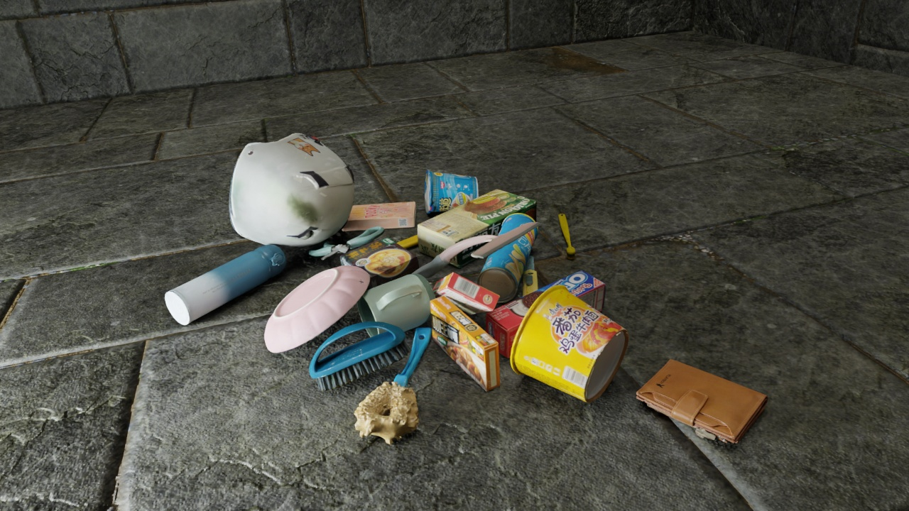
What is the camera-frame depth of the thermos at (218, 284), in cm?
115.3
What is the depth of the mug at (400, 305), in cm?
100.9
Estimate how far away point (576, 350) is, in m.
0.817
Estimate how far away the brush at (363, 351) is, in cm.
91.0
